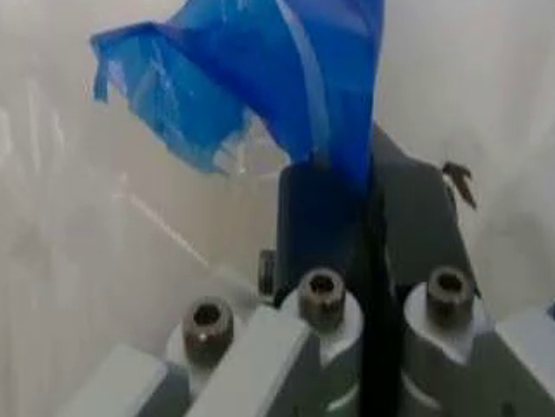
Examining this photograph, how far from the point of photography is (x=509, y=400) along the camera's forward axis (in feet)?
0.235

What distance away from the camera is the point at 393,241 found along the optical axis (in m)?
0.097

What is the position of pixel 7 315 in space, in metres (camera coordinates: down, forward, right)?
(0.056, 0.407, -0.190)

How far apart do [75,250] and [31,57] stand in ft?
0.316

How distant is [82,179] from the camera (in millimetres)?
360

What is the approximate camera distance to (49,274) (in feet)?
1.292

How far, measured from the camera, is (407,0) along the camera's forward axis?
441 millimetres

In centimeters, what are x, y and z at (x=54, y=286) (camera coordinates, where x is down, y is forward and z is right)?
(3.9, 39.2, -15.2)

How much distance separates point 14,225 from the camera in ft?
1.255

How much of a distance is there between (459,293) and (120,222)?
0.993ft

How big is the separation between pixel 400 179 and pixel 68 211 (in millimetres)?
303

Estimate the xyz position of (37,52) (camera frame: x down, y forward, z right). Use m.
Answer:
(-0.071, 0.342, -0.146)

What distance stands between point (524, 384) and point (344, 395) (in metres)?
0.029

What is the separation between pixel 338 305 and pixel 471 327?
20mm

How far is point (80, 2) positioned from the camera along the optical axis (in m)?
0.327

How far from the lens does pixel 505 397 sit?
72 millimetres

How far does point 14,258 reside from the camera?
1.283ft
